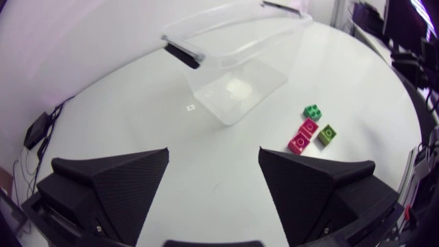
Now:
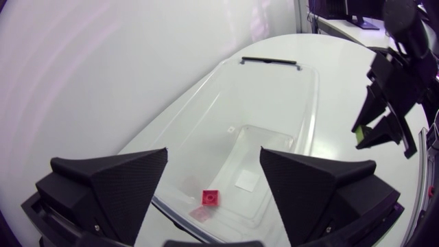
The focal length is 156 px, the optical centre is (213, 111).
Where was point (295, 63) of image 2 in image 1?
[298, 11]
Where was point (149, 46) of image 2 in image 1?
out of view
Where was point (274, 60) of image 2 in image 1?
[284, 6]
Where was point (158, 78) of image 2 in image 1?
[197, 11]
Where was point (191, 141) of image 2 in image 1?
[207, 35]
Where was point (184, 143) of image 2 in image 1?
[202, 32]
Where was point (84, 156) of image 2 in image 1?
[113, 51]
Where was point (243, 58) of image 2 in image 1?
[263, 2]
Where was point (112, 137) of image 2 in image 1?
[142, 43]
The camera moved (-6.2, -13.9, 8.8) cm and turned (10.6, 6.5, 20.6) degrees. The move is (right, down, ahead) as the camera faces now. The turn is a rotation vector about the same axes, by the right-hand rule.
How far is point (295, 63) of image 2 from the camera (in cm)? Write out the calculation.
Match in image 1: (298, 11)
Lens distortion: too large to triangulate
Depth ≈ 23.2 cm
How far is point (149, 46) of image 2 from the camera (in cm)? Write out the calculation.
Match in image 1: out of view, so can't triangulate
Depth ≈ 43.8 cm
